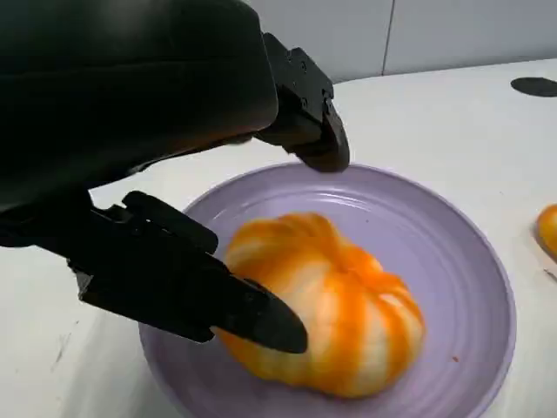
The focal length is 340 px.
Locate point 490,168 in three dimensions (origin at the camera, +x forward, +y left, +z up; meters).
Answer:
(0.265, -0.161, 0.033)

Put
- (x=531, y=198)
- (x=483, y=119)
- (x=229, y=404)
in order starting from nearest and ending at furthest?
(x=229, y=404), (x=531, y=198), (x=483, y=119)

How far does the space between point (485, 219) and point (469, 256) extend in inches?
2.17

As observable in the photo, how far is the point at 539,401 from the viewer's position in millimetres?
148

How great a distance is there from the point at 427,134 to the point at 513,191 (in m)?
0.089

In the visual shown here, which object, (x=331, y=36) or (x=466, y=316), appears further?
(x=331, y=36)

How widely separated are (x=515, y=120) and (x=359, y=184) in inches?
7.31

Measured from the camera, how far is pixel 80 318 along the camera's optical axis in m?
0.200

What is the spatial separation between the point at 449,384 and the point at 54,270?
244mm

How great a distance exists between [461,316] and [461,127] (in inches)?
7.96

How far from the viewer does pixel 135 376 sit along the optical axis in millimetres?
174

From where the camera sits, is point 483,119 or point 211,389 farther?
point 483,119

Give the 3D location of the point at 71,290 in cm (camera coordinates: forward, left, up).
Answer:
(21.6, 13.4, -5.1)

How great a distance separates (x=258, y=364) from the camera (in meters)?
0.146

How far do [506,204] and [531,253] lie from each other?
45mm

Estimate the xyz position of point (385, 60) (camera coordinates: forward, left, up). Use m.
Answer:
(0.386, -0.116, 0.170)

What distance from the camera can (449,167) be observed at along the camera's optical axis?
0.884ft

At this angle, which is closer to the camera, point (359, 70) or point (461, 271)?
point (461, 271)

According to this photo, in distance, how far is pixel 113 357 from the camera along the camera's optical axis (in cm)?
18.2

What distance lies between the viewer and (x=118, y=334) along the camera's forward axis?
7.54 inches

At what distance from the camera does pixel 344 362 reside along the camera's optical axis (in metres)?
0.134

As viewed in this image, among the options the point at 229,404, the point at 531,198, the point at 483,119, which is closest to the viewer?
the point at 229,404

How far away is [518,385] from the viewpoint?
0.153 m
